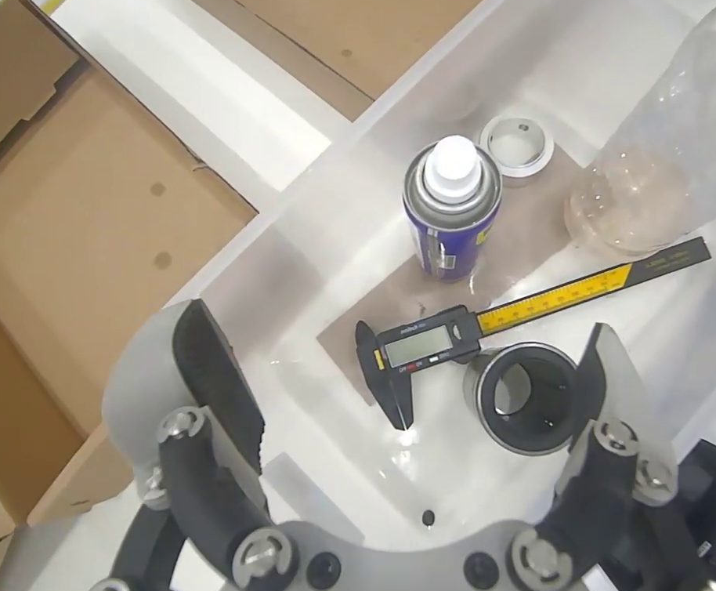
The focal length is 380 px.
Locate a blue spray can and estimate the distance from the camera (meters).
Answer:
[449, 220], 0.156 meters

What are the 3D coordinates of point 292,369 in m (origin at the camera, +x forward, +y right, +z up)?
(0.260, -0.044, -0.050)

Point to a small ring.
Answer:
(516, 145)

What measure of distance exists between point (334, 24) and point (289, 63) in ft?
0.217

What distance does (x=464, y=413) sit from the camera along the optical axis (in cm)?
23.1

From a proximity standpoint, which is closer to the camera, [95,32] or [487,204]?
[487,204]

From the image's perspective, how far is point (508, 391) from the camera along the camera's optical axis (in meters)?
0.226

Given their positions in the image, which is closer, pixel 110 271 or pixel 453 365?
pixel 453 365

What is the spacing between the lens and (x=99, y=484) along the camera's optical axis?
0.775 ft

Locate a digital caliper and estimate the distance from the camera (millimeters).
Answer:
[457, 342], 223 millimeters

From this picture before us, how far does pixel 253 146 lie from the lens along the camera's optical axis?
0.298m

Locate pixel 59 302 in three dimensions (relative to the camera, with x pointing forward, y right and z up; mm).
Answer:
(303, -229, -6)

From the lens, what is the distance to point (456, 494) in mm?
224

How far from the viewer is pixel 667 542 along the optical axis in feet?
0.207

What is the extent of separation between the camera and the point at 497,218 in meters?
0.249

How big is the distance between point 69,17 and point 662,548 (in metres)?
0.553

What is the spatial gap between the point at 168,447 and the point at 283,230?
0.118m

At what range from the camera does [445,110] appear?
0.678ft

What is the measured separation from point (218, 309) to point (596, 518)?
0.177 m

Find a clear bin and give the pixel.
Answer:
[598,9]

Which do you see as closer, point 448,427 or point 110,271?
point 448,427

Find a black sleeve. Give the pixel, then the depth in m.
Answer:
(527, 397), 0.221 m
